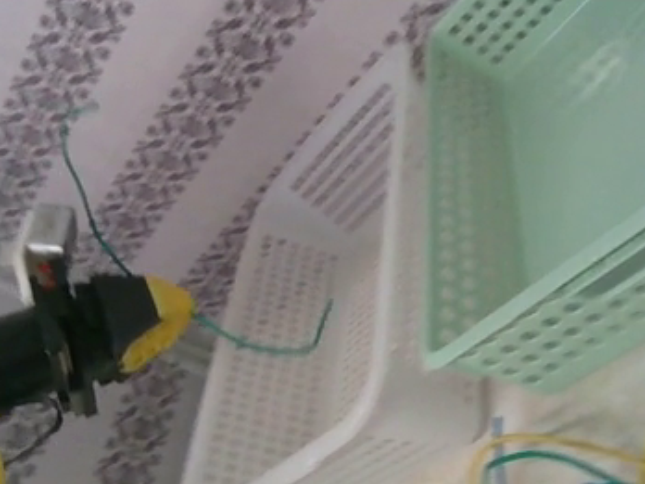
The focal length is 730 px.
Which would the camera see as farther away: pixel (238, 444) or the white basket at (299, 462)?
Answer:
pixel (238, 444)
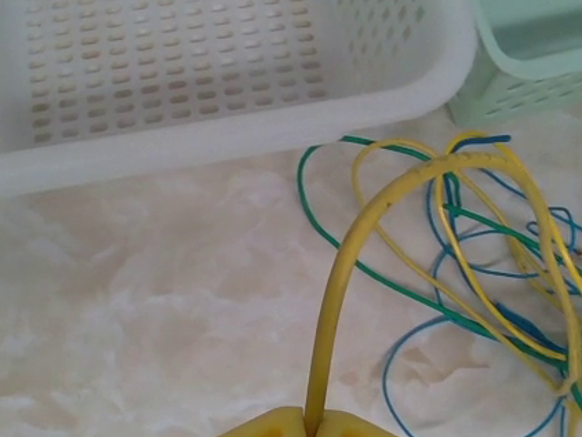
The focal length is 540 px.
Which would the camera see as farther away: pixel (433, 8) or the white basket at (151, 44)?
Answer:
white basket at (151, 44)
